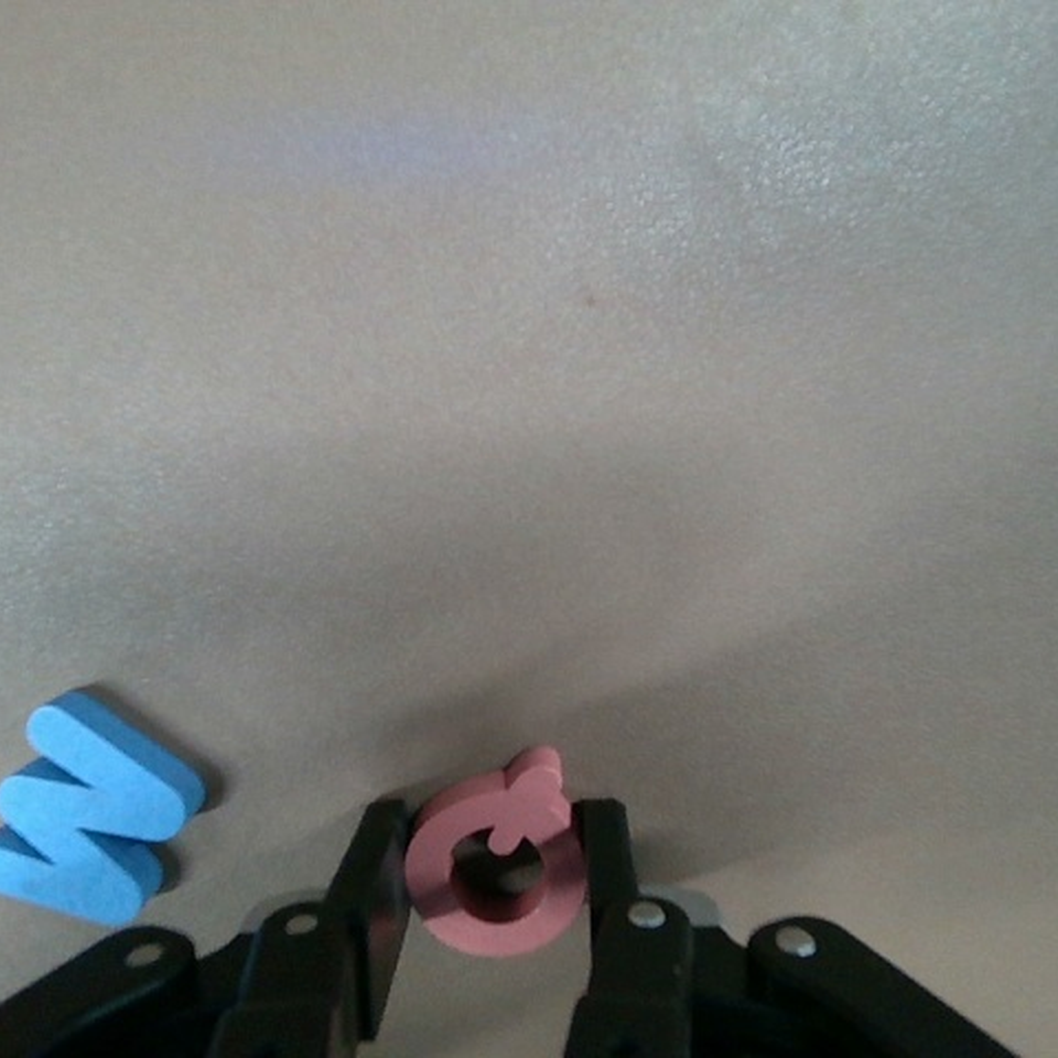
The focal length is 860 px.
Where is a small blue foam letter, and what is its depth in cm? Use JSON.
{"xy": [109, 792], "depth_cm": 14.9}
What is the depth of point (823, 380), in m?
0.14
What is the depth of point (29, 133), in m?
0.13
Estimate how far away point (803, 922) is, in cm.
11.1
